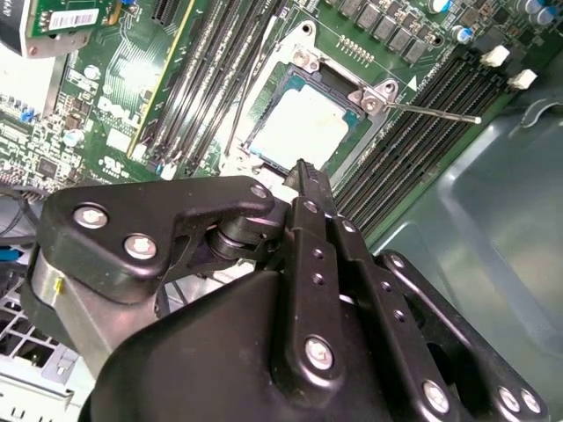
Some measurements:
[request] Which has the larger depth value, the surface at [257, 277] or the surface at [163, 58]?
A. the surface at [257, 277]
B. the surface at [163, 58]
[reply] B
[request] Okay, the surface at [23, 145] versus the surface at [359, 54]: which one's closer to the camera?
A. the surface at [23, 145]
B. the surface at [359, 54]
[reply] B
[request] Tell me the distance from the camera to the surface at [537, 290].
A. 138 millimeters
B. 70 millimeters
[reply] A
